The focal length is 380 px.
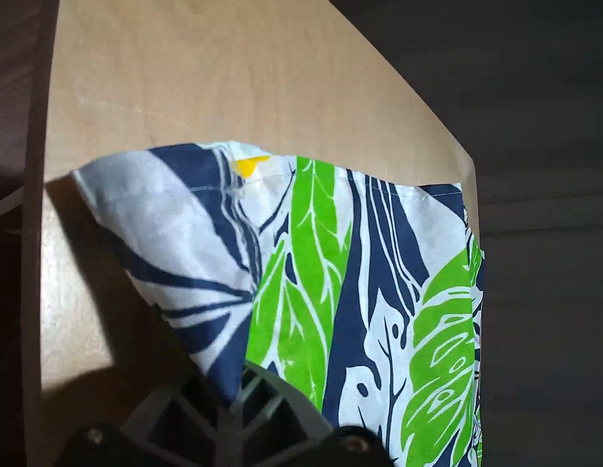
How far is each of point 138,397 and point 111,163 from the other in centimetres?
7.0

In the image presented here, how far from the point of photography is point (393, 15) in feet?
3.882

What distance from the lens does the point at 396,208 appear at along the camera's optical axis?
0.876ft

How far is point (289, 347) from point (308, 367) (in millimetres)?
17

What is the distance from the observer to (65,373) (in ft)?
0.279

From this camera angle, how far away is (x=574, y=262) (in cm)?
91.1

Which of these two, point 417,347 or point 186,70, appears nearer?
point 186,70

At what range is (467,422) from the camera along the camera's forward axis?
272mm

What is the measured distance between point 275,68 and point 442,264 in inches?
7.18

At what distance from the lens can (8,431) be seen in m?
0.599

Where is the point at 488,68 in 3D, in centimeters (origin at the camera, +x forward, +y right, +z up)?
(103.2, 51.5, 45.0)

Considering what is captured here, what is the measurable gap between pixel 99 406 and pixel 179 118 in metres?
0.096

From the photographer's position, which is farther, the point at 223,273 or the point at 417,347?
the point at 417,347

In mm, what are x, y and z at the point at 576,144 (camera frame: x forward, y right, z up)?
(917, 685, 224)

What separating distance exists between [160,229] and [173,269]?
0.010 m

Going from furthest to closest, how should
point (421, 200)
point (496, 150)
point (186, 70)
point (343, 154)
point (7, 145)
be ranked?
point (496, 150) → point (7, 145) → point (421, 200) → point (343, 154) → point (186, 70)

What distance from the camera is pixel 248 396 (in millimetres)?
98

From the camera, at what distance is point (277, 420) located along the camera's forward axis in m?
0.092

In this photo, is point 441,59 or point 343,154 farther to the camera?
point 441,59

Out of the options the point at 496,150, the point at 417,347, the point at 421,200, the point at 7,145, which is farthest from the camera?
the point at 496,150

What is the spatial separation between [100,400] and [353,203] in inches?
6.66

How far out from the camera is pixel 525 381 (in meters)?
0.949

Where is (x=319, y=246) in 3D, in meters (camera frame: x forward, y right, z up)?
(0.186, 0.009, -0.006)
